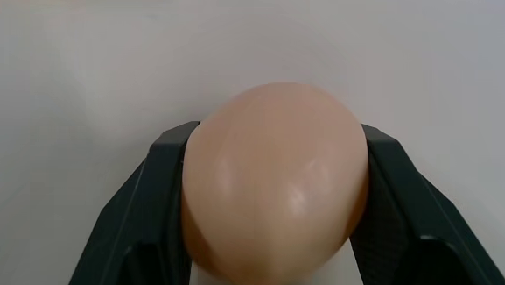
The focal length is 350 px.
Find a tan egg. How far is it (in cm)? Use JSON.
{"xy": [276, 174], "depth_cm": 6.2}
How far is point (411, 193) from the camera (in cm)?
6.3
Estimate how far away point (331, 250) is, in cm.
6.8
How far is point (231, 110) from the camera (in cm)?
7.4
